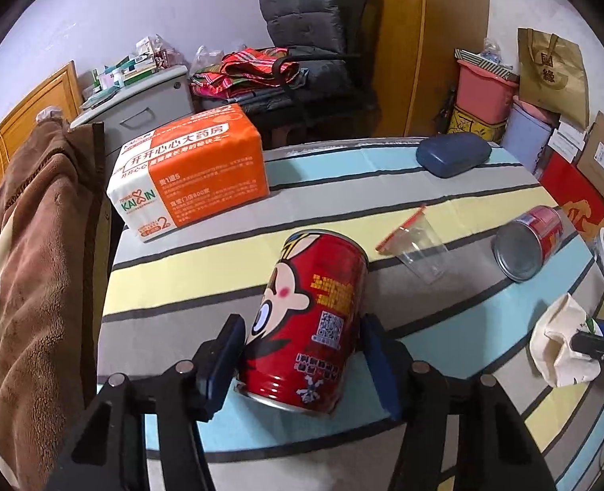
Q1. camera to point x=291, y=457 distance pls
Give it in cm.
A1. I'd say 9 cm.

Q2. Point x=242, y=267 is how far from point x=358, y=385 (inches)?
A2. Somewhere around 4 in.

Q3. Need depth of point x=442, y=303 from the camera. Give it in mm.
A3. It's 144 mm away.

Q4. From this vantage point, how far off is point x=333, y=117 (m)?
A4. It's roughly 0.66 m from the lens.

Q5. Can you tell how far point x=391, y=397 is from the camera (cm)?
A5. Maybe 7 cm.

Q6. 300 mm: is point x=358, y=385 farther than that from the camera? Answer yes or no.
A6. No.

